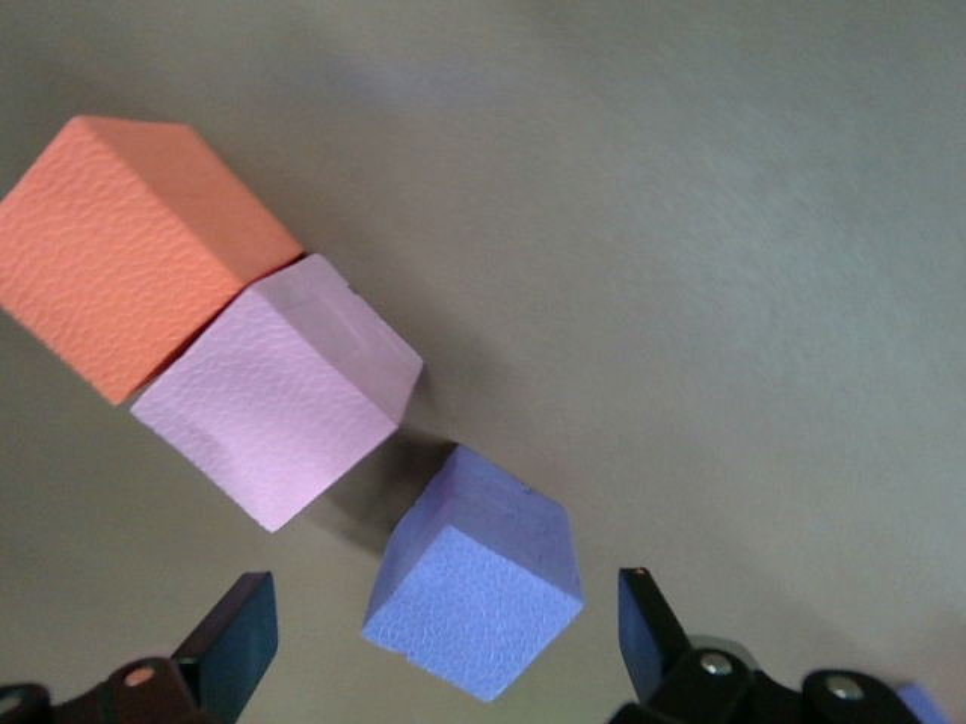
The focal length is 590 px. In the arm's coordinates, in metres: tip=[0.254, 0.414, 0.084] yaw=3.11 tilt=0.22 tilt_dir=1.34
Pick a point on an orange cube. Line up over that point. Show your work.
Orange cube: pixel (129, 249)
Where the gripper would land: (459, 497)
Offset right in the image ~ -0.089 m
Offset up in the image ~ 0.088 m
Image right, in the arm's axes = (cos(yaw), sin(yaw)) = (cos(3.11), sin(3.11)) = (-1.000, 0.032)
Image up, in the arm's axes = (-sin(yaw), cos(yaw)) = (-0.032, -1.000)
Move = offset right * image right + offset up * image up = -0.089 * (-1.000, 0.032) + 0.088 * (-0.032, -1.000) = (0.086, -0.091) m
Goal = tip + move = (0.254, 0.414) + (0.086, -0.091) = (0.340, 0.323) m
Distance to move = sqrt(0.086**2 + (-0.091)**2) = 0.125 m
Lined up to begin with (within 0.02 m)? 0.125 >= 0.02, so no
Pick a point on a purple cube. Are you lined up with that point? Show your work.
Purple cube: pixel (476, 581)
Where the gripper would land: (459, 497)
Offset right in the image ~ 0.006 m
Offset up in the image ~ -0.025 m
Image right, in the arm's axes = (cos(yaw), sin(yaw)) = (cos(3.11), sin(3.11)) = (-1.000, 0.032)
Image up, in the arm's axes = (-sin(yaw), cos(yaw)) = (-0.032, -1.000)
Move = offset right * image right + offset up * image up = 0.006 * (-1.000, 0.032) + (-0.025) * (-0.032, -1.000) = (-0.005, 0.025) m
Goal = tip + move = (0.254, 0.414) + (-0.005, 0.025) = (0.249, 0.439) m
Distance to move = sqrt((-0.005)**2 + 0.025**2) = 0.025 m
Lined up (within 0.02 m)? 0.025 >= 0.02, so no
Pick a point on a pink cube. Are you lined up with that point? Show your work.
Pink cube: pixel (279, 400)
Where the gripper would land: (459, 497)
Offset right in the image ~ -0.051 m
Offset up in the image ~ 0.043 m
Image right, in the arm's axes = (cos(yaw), sin(yaw)) = (cos(3.11), sin(3.11)) = (-1.000, 0.032)
Image up, in the arm's axes = (-sin(yaw), cos(yaw)) = (-0.032, -1.000)
Move = offset right * image right + offset up * image up = -0.051 * (-1.000, 0.032) + 0.043 * (-0.032, -1.000) = (0.050, -0.045) m
Goal = tip + move = (0.254, 0.414) + (0.050, -0.045) = (0.304, 0.369) m
Distance to move = sqrt(0.050**2 + (-0.045)**2) = 0.067 m
Lined up (within 0.02 m)? 0.067 >= 0.02, so no
